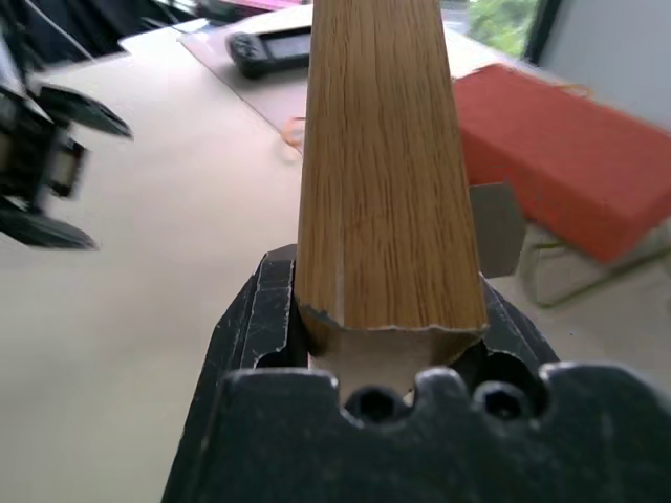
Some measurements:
Q1. Which is more close to camera, the point at 323,249 or the point at 384,24? Use a full sentence.
A1. Between the point at 323,249 and the point at 384,24, the one more in the foreground is the point at 323,249.

Q2. How far off is the point at 611,237 from whoever took this picture (cm)? Use a full sentence.
A2. The range from the camera to the point at 611,237 is 32.1 cm.

Q3. Could you estimate how far the point at 361,391 is from the camera (cm)? Use a full sentence.
A3. The picture puts the point at 361,391 at a depth of 6.2 cm.

Q4. What is the distance between the camera and the point at 181,38 (cm)? Use a full sentence.
A4. The camera sees the point at 181,38 at a depth of 69.2 cm.

Q5. Am I right that the point at 35,223 is closer to the camera than the point at 322,158, or not?
A5. no

Q6. Work out how far the point at 384,24 is from the point at 35,223. Give it in cm. Use a full sentence.
A6. The Euclidean distance from the point at 384,24 to the point at 35,223 measures 21.9 cm.

Q7. Kindly provide the distance between the point at 323,249 and the point at 611,237. Give it in cm. Use a full sentence.
A7. A straight line from the point at 323,249 to the point at 611,237 would be 33.7 cm long.

